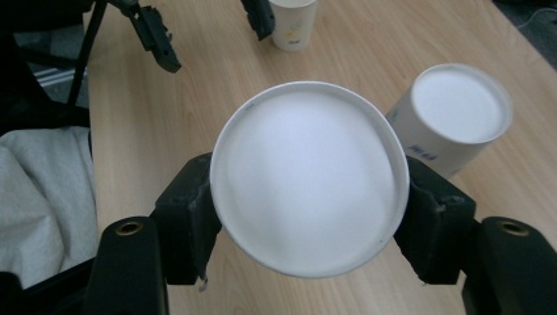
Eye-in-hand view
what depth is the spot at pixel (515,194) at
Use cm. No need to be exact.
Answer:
31 centimetres
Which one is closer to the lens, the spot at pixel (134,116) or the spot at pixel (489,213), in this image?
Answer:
The spot at pixel (489,213)
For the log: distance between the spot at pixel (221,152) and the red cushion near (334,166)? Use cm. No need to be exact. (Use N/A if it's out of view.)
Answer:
N/A
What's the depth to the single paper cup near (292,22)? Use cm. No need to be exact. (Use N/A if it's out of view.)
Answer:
35 centimetres
